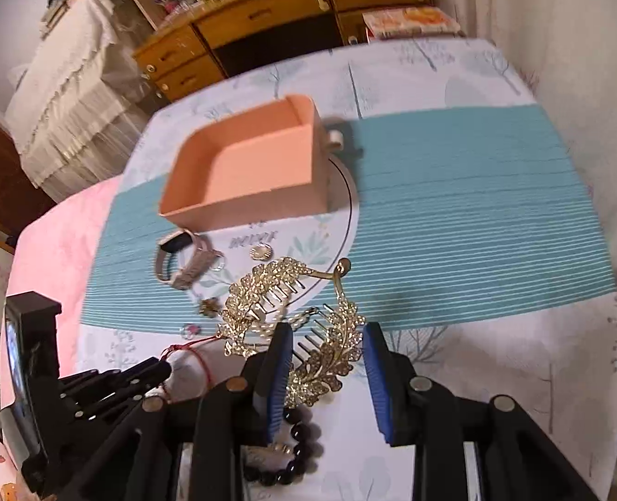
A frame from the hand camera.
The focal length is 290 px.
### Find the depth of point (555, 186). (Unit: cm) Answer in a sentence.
Along the camera's viewing axis, point (555, 186) is 18.8 centimeters out.

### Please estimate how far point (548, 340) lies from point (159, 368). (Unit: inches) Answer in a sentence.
The vector from point (548, 340) to point (159, 368) has a length of 12.9 inches.

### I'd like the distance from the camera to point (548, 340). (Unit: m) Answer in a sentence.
Point (548, 340) is at a depth of 0.149 meters.

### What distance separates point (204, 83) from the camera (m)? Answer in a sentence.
In this image, the depth of point (204, 83) is roughly 1.020 meters.

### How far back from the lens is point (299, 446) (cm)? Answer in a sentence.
The camera is separated from point (299, 446) by 17.5 centimeters.

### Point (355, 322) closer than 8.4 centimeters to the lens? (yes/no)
No

